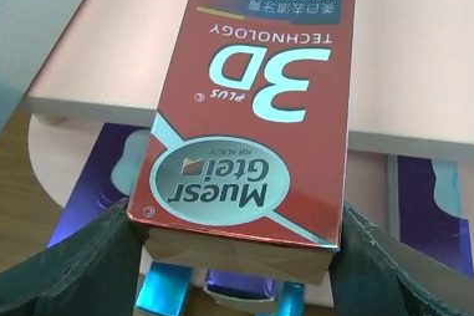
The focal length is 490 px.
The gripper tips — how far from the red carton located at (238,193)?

approximately 0.8 in

